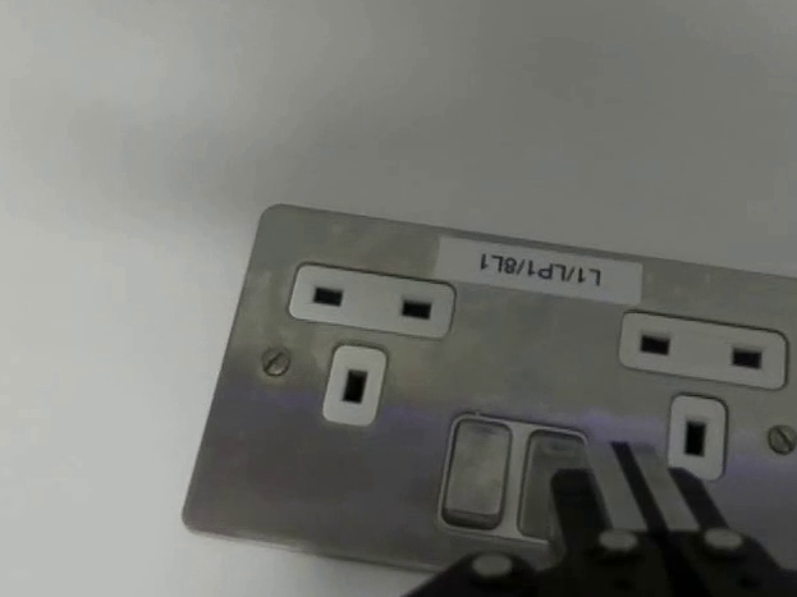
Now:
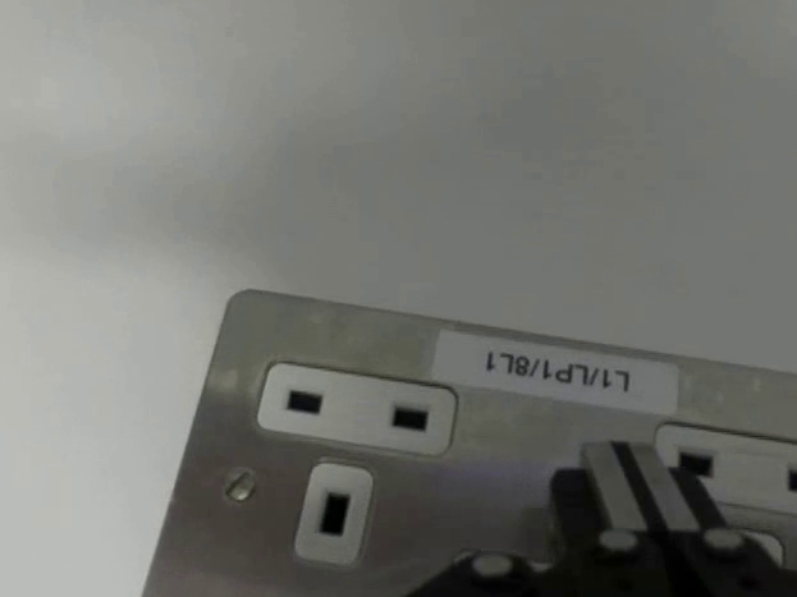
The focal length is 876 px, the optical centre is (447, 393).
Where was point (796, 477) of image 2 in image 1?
[739, 354]
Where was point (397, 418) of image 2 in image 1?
[405, 309]
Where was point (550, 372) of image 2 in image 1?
[534, 270]
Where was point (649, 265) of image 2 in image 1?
[619, 181]
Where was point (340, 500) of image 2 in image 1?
[360, 375]
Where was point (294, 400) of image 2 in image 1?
[319, 295]
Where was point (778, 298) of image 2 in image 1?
[729, 208]
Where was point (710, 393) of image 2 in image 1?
[669, 286]
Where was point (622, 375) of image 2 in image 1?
[594, 272]
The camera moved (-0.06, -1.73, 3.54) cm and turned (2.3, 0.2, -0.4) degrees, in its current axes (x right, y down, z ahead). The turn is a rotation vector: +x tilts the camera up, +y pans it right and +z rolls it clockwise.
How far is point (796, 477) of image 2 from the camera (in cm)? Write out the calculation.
Match in image 1: (739, 354)
Lens distortion: small
Corrected for the turn = (739, 354) rotated by (-2.3, -0.2, 0.4) degrees = (735, 391)
Disparity in y = 391 − 477 = -86 px
Pixels from centre = 391 − 393 = -2 px
Depth = (focal length × move down − pixels from centre × move ahead) ÷ disparity = (876 × (-1.73) − (-2) × 3.54) ÷ (-86) = (-1515.48 − (-7.08)) ÷ (-86) = -1508.4 ÷ (-86) = 17.5 cm
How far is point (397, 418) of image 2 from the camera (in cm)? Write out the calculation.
Match in image 1: (405, 309)
Lens distortion: small
Corrected for the turn = (405, 309) rotated by (-2.3, -0.2, 0.4) degrees = (403, 344)
Disparity in y = 344 − 418 = -74 px
Pixels from centre = 344 − 393 = -49 px
Depth = (focal length × move down − pixels from centre × move ahead) ÷ disparity = (876 × (-1.73) − (-49) × 3.54) ÷ (-74) = (-1515.48 − (-173.46)) ÷ (-74) = -1342.02 ÷ (-74) = 18.1 cm
